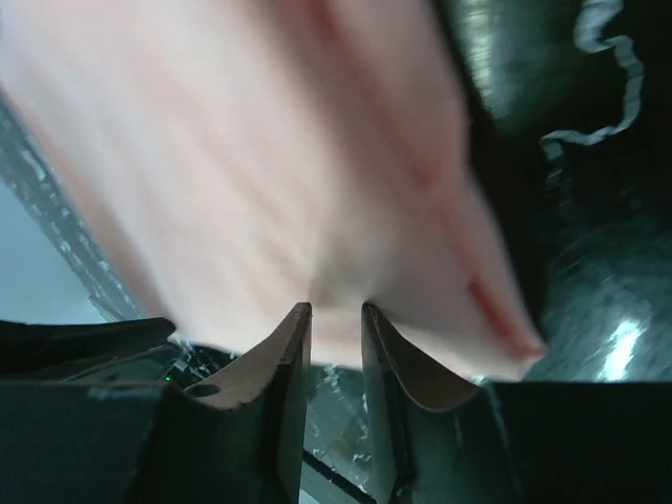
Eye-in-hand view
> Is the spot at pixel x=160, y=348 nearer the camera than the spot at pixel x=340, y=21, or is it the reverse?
The spot at pixel x=340, y=21
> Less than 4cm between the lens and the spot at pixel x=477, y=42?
No
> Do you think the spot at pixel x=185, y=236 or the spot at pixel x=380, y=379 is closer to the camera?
The spot at pixel x=380, y=379
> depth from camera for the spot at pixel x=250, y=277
Around 18.9cm
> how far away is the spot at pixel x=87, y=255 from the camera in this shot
Around 55.1cm
